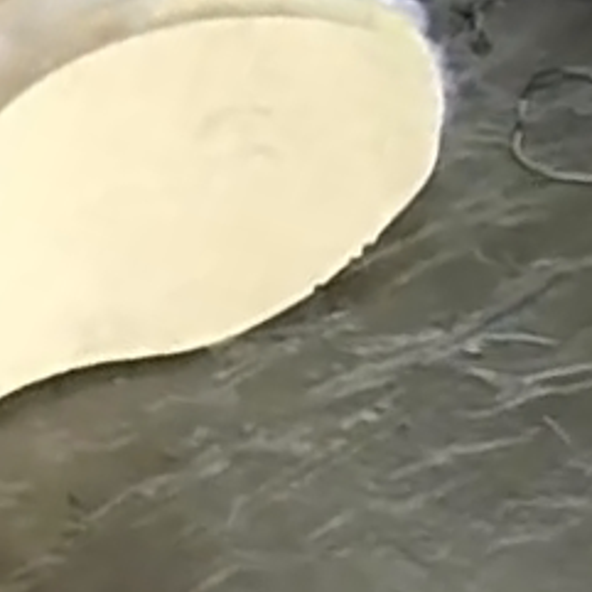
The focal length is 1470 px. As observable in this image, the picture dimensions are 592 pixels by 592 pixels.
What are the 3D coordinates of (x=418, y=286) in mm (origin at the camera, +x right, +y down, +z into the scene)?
(41, -3, 492)

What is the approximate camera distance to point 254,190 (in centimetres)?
46.7

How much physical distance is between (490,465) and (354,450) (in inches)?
1.64

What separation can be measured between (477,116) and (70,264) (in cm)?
16.8

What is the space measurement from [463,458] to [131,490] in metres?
0.100

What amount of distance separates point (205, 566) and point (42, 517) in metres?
0.051

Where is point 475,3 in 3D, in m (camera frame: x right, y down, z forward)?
(0.071, -0.115, 0.584)

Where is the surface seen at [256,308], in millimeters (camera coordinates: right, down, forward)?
(-12, 4, 476)

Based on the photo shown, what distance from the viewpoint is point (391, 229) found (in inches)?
19.62

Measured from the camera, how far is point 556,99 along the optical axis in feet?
1.798

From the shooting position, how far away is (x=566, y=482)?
438 millimetres

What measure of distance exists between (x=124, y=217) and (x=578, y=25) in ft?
0.709

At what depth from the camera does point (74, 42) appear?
452 mm

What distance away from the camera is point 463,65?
56.1cm

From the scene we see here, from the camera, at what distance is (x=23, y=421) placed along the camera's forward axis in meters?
0.460

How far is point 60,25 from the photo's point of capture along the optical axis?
461 mm

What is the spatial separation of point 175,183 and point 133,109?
0.027 m

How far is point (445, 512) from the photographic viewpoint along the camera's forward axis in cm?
43.4
